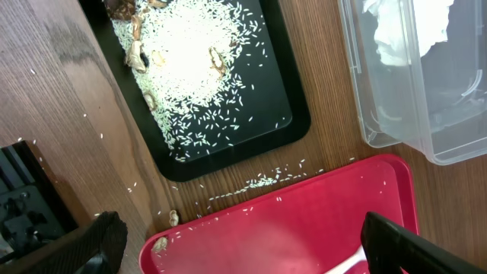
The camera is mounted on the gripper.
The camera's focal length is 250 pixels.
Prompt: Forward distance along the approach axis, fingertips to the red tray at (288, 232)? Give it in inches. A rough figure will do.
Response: 8 in

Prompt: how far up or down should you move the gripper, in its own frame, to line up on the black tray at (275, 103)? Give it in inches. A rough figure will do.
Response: Down: 1 in

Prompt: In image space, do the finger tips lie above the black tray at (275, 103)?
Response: No

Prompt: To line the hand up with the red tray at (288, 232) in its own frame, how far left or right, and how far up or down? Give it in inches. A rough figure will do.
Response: Right: 3 in / down: 9 in

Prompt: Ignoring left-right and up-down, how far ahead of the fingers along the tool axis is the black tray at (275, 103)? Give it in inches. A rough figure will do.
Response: 9 in

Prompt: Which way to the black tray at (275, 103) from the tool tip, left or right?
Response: Right

